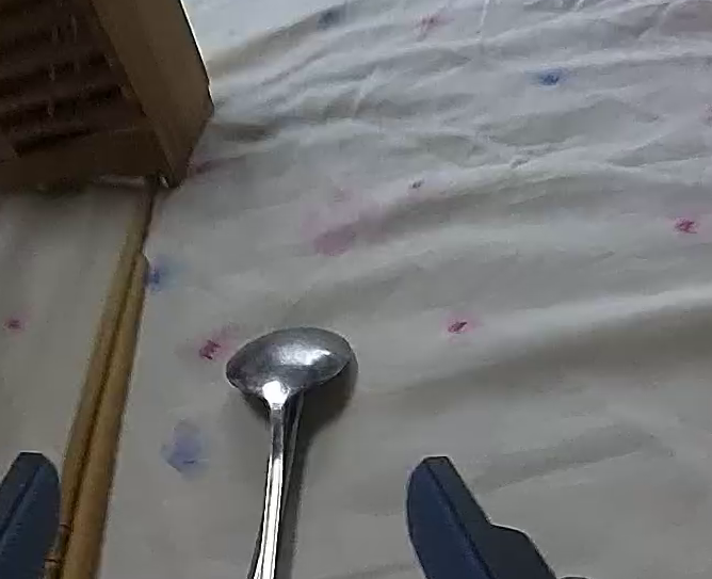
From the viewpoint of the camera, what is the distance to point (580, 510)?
142 mm

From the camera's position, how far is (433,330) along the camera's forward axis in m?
0.19

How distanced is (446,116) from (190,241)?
0.11 metres

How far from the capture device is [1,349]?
0.21 m

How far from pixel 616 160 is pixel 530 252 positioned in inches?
2.16

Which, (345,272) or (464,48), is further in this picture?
(464,48)

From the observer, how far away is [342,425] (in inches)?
6.71

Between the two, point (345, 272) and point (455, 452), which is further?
point (345, 272)

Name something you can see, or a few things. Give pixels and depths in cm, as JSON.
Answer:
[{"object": "wooden utensil holder", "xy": [25, 62], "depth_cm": 21.8}, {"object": "steel spoon", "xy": [270, 489], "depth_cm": 15.8}]

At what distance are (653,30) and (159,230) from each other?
0.780 ft

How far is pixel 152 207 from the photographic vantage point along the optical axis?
0.25 meters

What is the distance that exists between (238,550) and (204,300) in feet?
0.29

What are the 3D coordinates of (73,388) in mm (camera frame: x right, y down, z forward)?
(-90, 32, 195)

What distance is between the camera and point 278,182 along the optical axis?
9.63 inches

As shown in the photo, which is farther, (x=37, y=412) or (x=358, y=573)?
(x=37, y=412)

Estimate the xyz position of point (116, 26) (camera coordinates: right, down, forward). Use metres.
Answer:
(-0.084, -0.097, 0.213)

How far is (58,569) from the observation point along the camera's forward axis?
0.15 meters

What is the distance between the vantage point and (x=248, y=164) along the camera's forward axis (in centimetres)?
25.7
